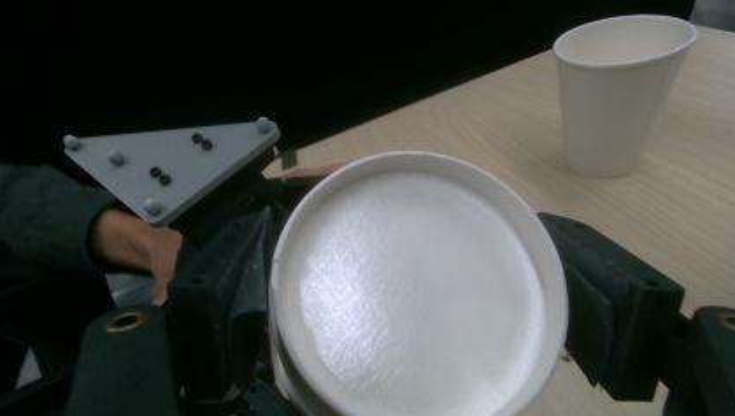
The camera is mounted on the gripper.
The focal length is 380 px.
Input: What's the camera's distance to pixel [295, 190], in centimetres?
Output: ~19.5 cm
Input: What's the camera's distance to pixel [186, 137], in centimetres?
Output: ~15.5 cm
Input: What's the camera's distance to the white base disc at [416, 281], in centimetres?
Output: ~8.5 cm
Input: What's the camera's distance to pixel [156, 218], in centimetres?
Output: ~14.0 cm
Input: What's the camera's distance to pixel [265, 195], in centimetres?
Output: ~18.2 cm
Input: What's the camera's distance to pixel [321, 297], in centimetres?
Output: ~8.2 cm
